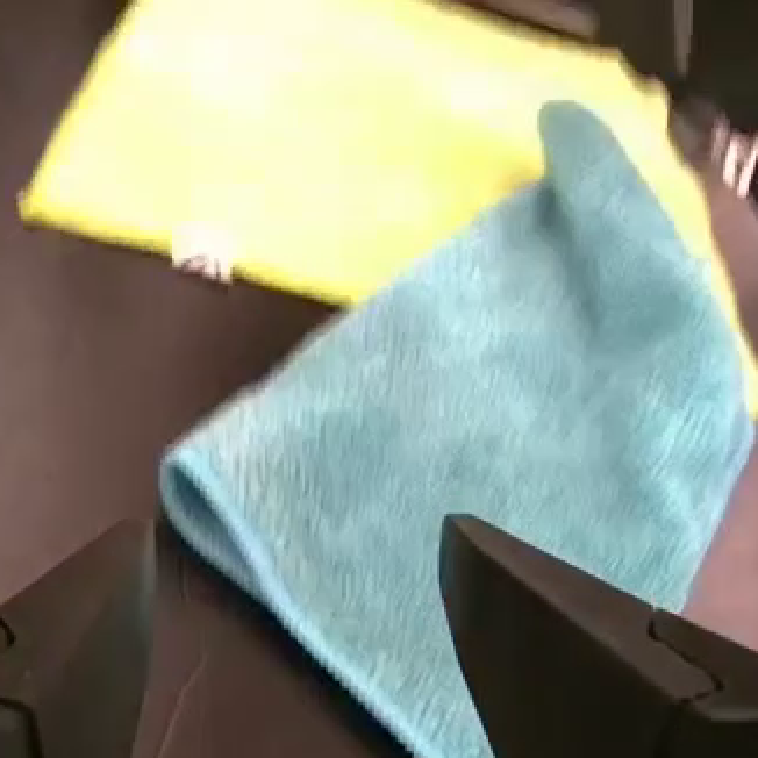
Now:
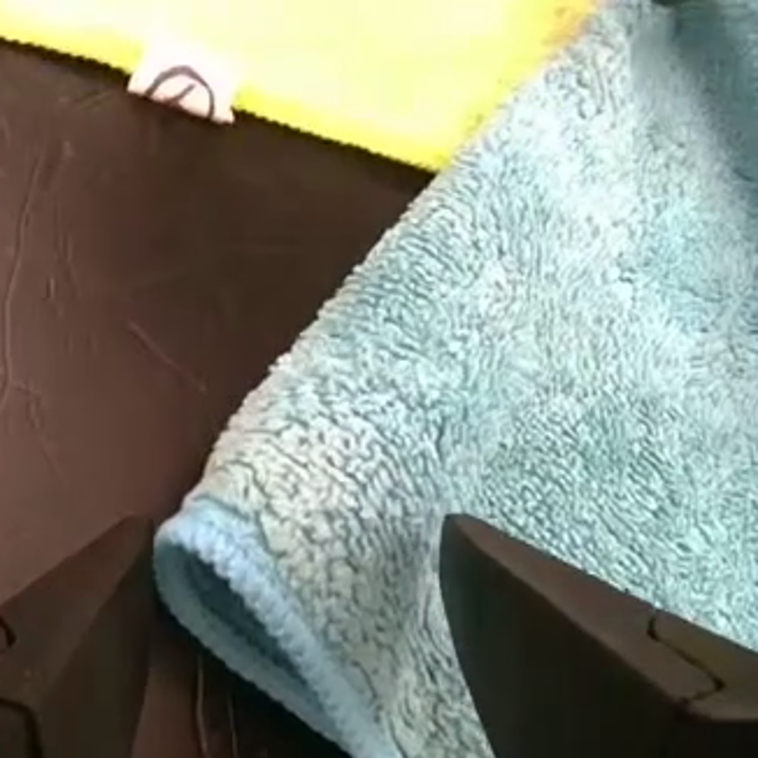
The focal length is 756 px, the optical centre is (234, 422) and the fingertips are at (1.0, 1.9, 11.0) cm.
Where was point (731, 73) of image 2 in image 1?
[568, 248]
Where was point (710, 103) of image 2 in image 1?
[560, 267]
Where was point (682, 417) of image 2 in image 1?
[517, 454]
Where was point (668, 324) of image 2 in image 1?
[513, 401]
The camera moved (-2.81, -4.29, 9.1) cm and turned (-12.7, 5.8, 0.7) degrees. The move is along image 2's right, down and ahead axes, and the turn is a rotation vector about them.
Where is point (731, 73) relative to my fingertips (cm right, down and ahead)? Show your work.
Match in image 1: (568, 248)
Lens distortion: small
With the camera's turn undone = (568, 248) rotated by (12.7, -5.8, -0.7) degrees = (499, 66)
Parallax in x = 499 − 731 = -232 px
Pixels from centre = 499 − 234 = 265 px
Depth = (focal length × move right − pixels from centre × move ahead) ÷ parallax = (756 × (-2.81) − 265 × 9.1) ÷ (-232) = (-2124.36 − 2411.5) ÷ (-232) = -4535.86 ÷ (-232) = 19.6 cm
Right of the camera ≈ 13.1 cm
Down from the camera ≈ -9.2 cm
From the fingertips = (right, down, depth) − fingertips = (13.1, -9.2, 19.6) − (1.0, 1.9, 11.0) = (12.1, -11.1, 8.6) cm
Would the fingertips close on that exact spot? no
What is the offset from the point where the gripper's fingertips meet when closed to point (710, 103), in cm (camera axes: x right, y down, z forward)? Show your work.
Match in image 1: (560, 267)
Lens distortion: small
With the camera's turn undone = (560, 267) rotated by (12.7, -5.8, -0.7) degrees = (490, 87)
Parallax in x = 490 − 710 = -220 px
Pixels from centre = 490 − 234 = 256 px
Depth = (focal length × move right − pixels from centre × move ahead) ÷ parallax = (756 × (-2.81) − 256 × 9.1) ÷ (-220) = (-2124.36 − 2329.6) ÷ (-220) = -4453.96 ÷ (-220) = 20.2 cm
Right of the camera ≈ 12.9 cm
Down from the camera ≈ -8.7 cm
From the fingertips = (right, down, depth) − fingertips = (12.9, -8.7, 20.2) − (1.0, 1.9, 11.0) = (11.9, -10.6, 9.2) cm
Would the fingertips close on that exact spot? no
